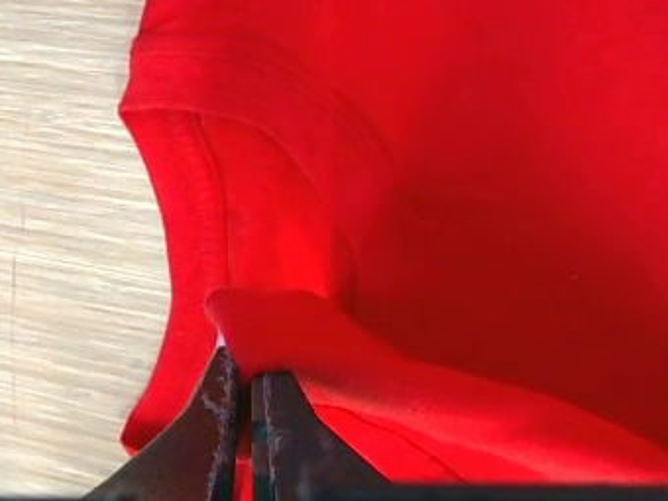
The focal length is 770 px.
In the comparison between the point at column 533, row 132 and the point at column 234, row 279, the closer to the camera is the point at column 533, row 132.
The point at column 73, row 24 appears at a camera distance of 26.3 centimetres.
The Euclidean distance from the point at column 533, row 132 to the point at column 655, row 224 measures 4.8 centimetres.
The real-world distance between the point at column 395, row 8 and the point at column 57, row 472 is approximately 27.1 centimetres.
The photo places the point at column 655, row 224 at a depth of 24.8 centimetres.
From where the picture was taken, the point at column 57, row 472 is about 36.6 centimetres away.
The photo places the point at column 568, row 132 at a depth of 24.2 centimetres.
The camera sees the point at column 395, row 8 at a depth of 23.7 centimetres.
